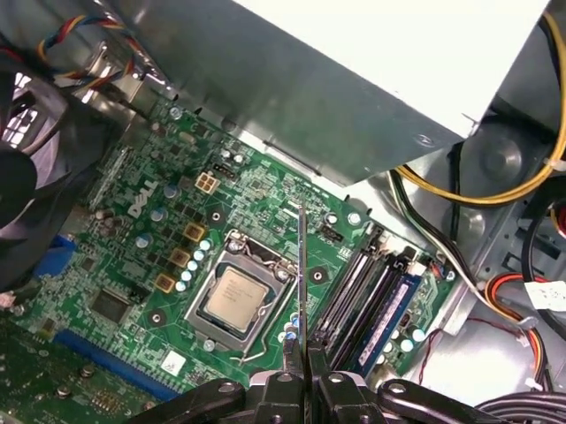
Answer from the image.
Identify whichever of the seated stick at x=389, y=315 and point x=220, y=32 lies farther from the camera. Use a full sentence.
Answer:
Of the seated stick at x=389, y=315 and point x=220, y=32, the one sitting further away is the seated stick at x=389, y=315.
